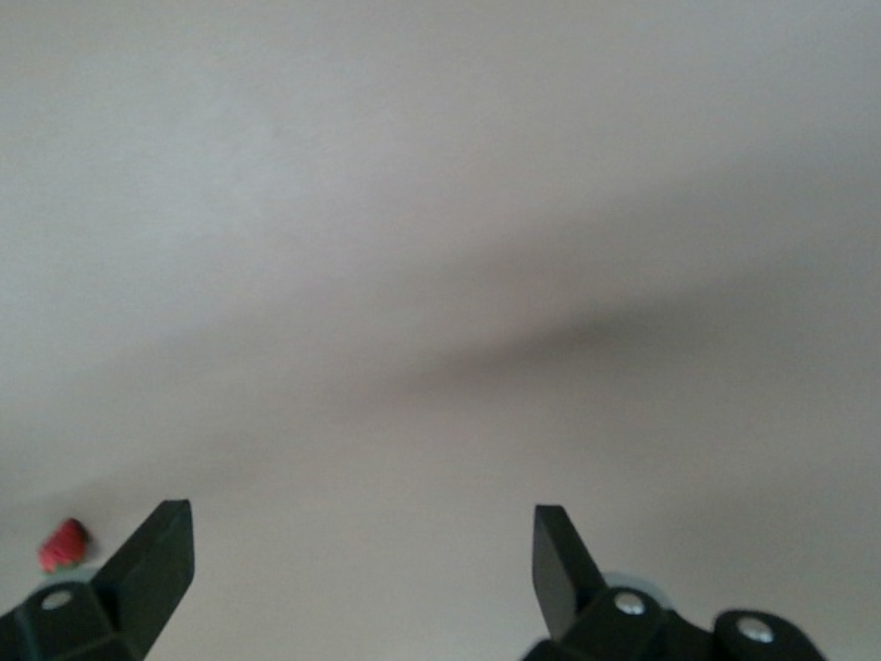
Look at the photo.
TCP aim correction toward the lone strawberry at column 63, row 545: left by 247 millimetres, then down by 154 millimetres
the lone strawberry at column 63, row 545 offset from fingertips along pointing direction: 258 millimetres
